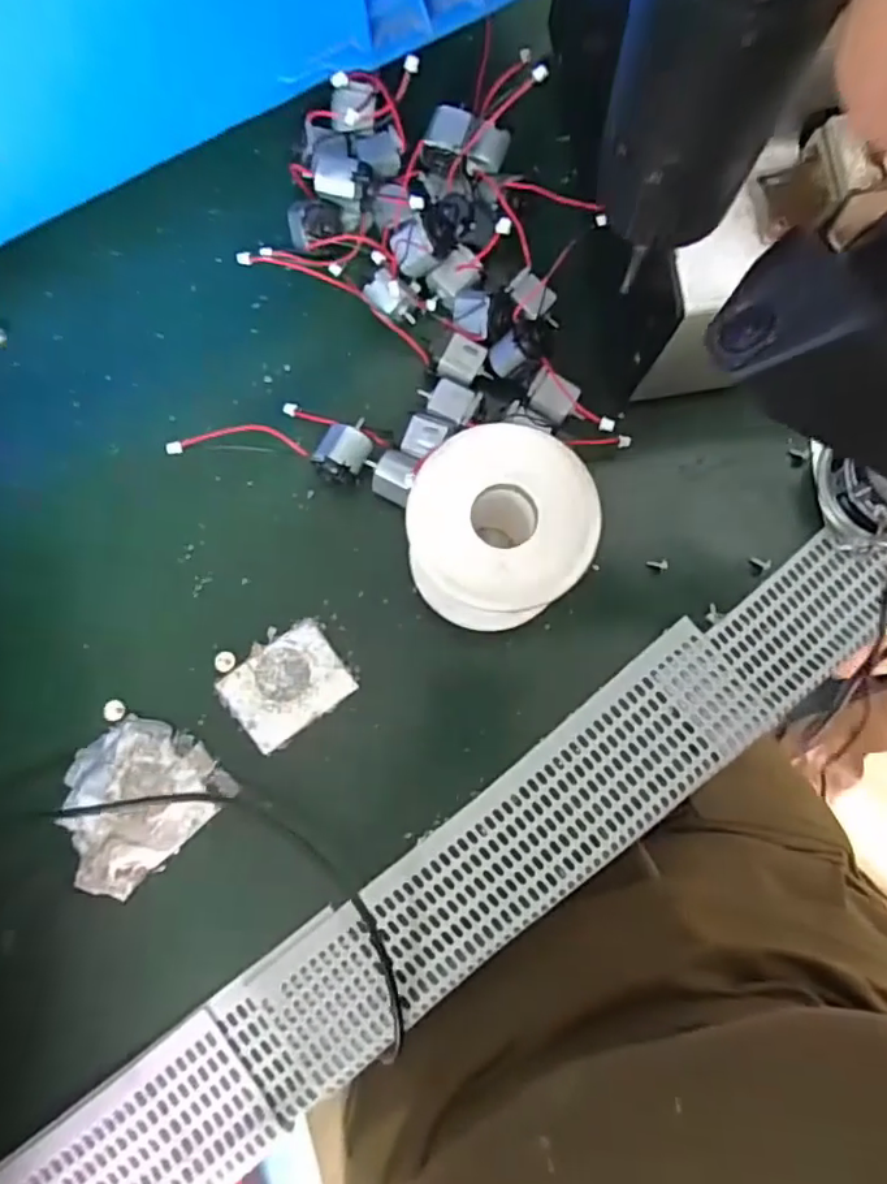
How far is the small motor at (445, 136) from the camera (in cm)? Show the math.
Opposite edges: (468, 111), (444, 161)
Real size ≈ 2.3 cm
Size in the image = √((468 − 444)² + (161 − 111)²) = 55 px
Focal length ≈ 720 px
Depth = focal length × real size / size in the image = 720 × 2.3 / 55 = 30.1 cm
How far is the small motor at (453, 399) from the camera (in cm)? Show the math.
Opposite edges: (425, 394), (474, 416)
Real size ≈ 2.3 cm
Size in the image = √((474 − 425)² + (416 − 394)²) = 54 px
Depth = focal length × real size / size in the image = 720 × 2.3 / 54 = 30.7 cm
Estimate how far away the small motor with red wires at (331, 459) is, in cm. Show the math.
Opposite edges: (168, 442), (361, 471)
Real size ≈ 8.0 cm
Size in the image = √((361 − 168)² + (471 − 442)²) = 195 px
Depth = focal length × real size / size in the image = 720 × 8.0 / 195 = 29.5 cm
